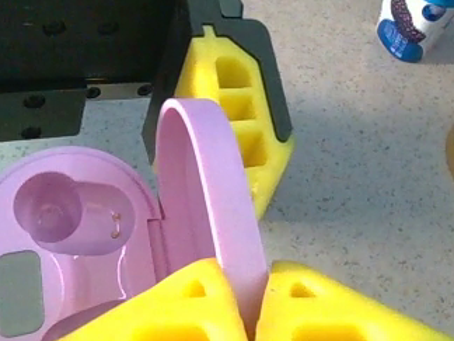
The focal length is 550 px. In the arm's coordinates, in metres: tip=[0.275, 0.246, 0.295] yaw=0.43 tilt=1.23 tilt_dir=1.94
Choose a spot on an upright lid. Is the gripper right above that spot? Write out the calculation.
Upright lid: pixel (209, 183)
Spot straight below the gripper: (254, 293)
Gap right in the picture ≈ -0.009 m
Gap up in the picture ≈ 0.013 m
Picture right, in the arm's axes = (cos(yaw), sin(yaw)) = (cos(0.43), sin(0.43)) = (0.909, 0.417)
Picture up, in the arm's axes = (-sin(yaw), cos(yaw)) = (-0.417, 0.909)
Move = gap right × picture right + gap up × picture up = -0.009 × (0.909, 0.417) + 0.013 × (-0.417, 0.909) = (-0.014, 0.008) m
Target = tip + move = (0.275, 0.246) + (-0.014, 0.008) = (0.261, 0.254) m
Distance to move = √((-0.014)² + 0.008²) = 0.016 m
Lined up (within 0.02 m)? 0.016 < 0.02, so yes
